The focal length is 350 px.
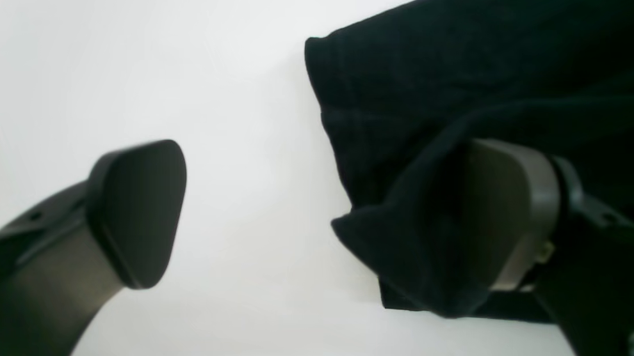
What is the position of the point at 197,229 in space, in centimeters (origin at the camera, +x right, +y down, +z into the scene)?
(-7.3, 3.2, 21.7)

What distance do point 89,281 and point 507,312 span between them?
0.476 feet

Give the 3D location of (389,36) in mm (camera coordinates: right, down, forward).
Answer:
(27, -53, 129)

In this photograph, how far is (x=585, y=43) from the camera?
4.21 inches

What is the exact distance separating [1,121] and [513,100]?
1.225 ft

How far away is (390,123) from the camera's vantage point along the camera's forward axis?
5.23 inches

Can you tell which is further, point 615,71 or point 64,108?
point 64,108

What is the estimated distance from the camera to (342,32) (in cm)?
14.1

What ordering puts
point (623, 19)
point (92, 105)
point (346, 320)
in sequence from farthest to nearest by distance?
point (92, 105) > point (346, 320) > point (623, 19)

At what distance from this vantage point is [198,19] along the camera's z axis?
195 mm

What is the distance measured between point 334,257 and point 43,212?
0.131m

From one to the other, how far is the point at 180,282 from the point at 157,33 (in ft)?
0.511

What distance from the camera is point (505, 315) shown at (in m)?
0.140

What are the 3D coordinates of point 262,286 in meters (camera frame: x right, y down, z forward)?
(-0.031, 0.063, 0.202)

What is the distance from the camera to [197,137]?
207 mm

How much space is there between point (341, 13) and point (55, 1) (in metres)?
0.212

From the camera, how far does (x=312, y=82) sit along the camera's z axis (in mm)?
145

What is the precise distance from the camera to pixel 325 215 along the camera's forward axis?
178 mm

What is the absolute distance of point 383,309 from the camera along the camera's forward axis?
17.2 centimetres

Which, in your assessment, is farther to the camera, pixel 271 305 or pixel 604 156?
pixel 271 305

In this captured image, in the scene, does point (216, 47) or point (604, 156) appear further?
point (216, 47)

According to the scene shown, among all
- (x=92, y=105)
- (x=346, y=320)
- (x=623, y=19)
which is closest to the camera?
(x=623, y=19)

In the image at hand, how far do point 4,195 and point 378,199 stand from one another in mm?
344
